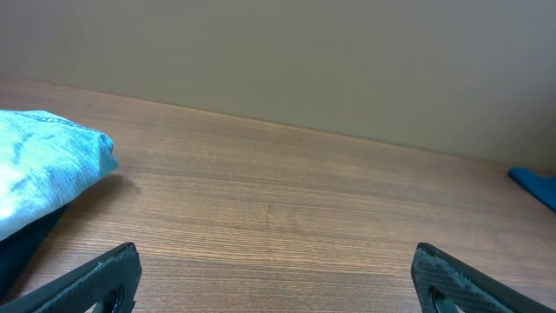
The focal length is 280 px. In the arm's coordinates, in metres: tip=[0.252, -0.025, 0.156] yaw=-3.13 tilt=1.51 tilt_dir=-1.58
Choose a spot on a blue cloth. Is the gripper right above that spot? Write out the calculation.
Blue cloth: pixel (56, 157)
Spot straight below the gripper: below the picture
Gap right in the picture ≈ -0.194 m
Gap up in the picture ≈ 0.167 m
Picture right, in the arm's axes = (cos(yaw), sin(yaw)) = (cos(-3.13), sin(-3.13)) = (-1.000, -0.012)
Picture up, in the arm's axes = (-sin(yaw), cos(yaw)) = (0.012, -1.000)
Move = gap right × picture right + gap up × picture up = -0.194 × (-1.000, -0.012) + 0.167 × (0.012, -1.000) = (0.196, -0.165) m
Target = tip + move = (0.252, -0.025) + (0.196, -0.165) = (0.448, -0.190) m
Distance to move = √(0.196² + (-0.165)²) = 0.256 m
Lined up (within 0.02 m)? 0.256 ≥ 0.02, so no
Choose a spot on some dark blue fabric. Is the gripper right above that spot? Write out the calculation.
Dark blue fabric: pixel (20, 244)
Spot straight below the gripper: below the picture
Gap right in the picture ≈ -0.185 m
Gap up in the picture ≈ 0.100 m
Picture right, in the arm's axes = (cos(yaw), sin(yaw)) = (cos(-3.13), sin(-3.13)) = (-1.000, -0.012)
Picture up, in the arm's axes = (-sin(yaw), cos(yaw)) = (0.012, -1.000)
Move = gap right × picture right + gap up × picture up = -0.185 × (-1.000, -0.012) + 0.100 × (0.012, -1.000) = (0.186, -0.098) m
Target = tip + move = (0.252, -0.025) + (0.186, -0.098) = (0.438, -0.123) m
Distance to move = √(0.186² + (-0.098)²) = 0.210 m
Lined up (within 0.02 m)? 0.210 ≥ 0.02, so no
